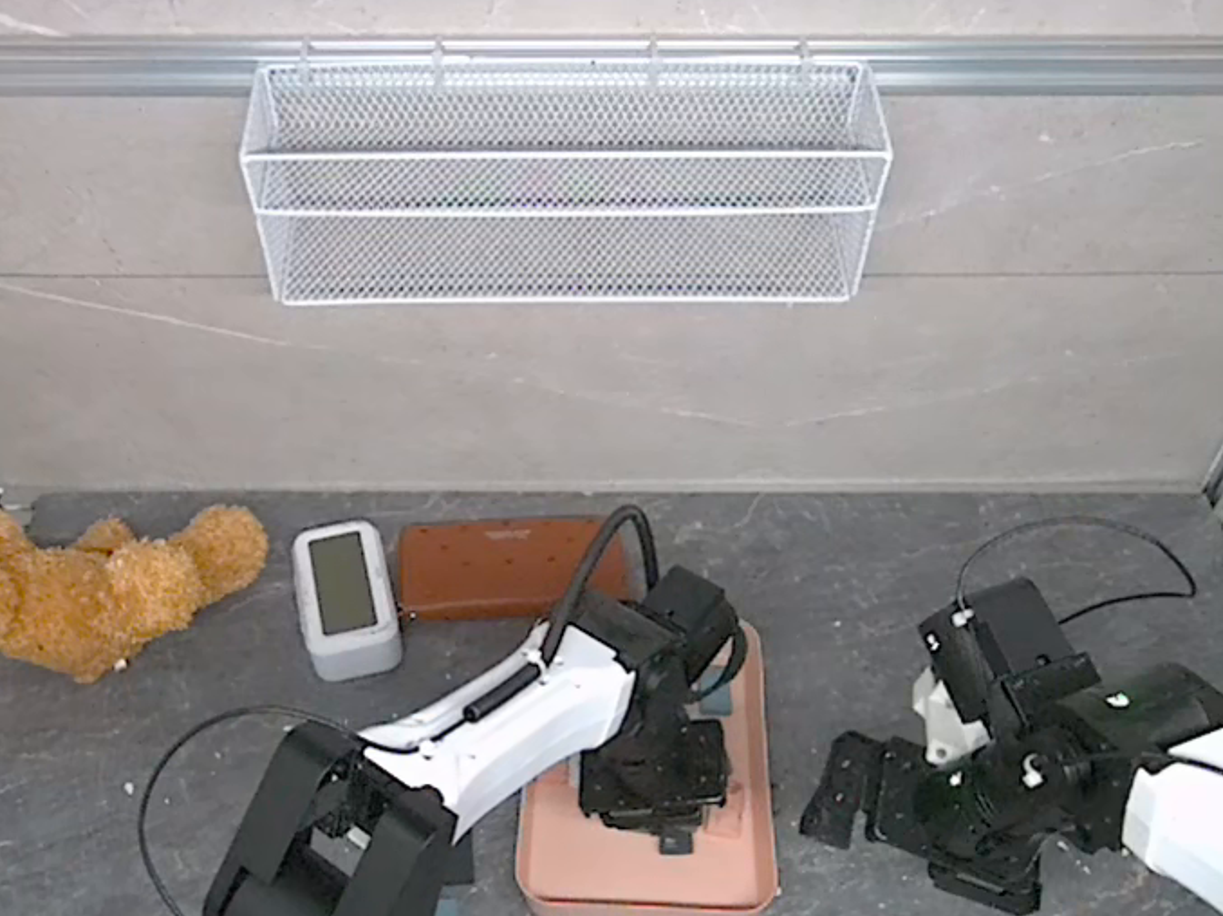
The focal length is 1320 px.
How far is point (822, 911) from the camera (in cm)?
97.0
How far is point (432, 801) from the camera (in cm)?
61.1
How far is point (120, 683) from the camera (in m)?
1.09
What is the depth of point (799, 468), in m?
1.26
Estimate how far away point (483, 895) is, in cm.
97.4
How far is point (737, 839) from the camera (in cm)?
100.2
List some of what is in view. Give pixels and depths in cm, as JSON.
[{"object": "brown teddy bear", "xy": [87, 606], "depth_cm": 100.8}]
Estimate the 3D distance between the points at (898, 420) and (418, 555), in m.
0.46
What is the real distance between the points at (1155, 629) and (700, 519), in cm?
40.7
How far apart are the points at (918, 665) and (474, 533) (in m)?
0.40
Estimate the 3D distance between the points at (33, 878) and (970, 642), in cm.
69.8
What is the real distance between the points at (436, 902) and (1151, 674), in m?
0.35
